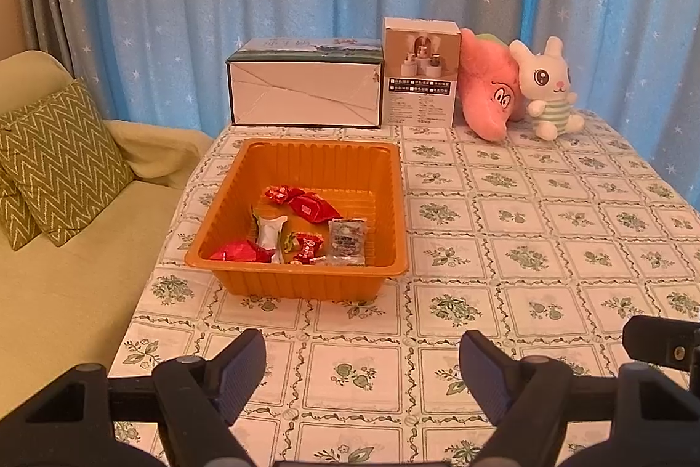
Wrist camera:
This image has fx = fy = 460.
To push the white rabbit plush near x=543, y=74 out of the shot without it ever being centred, should the camera turn left or right?
Options: right | left
left
Which way should the pink plush near x=489, y=91 slide to reach the farther side edge of the photo, right or left?
Options: left | right
left
